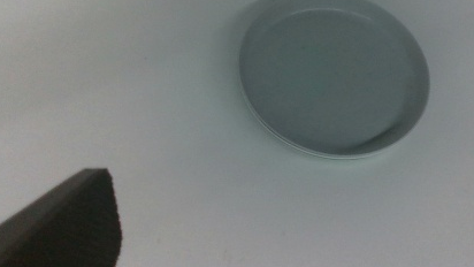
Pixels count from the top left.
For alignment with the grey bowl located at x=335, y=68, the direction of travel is right.
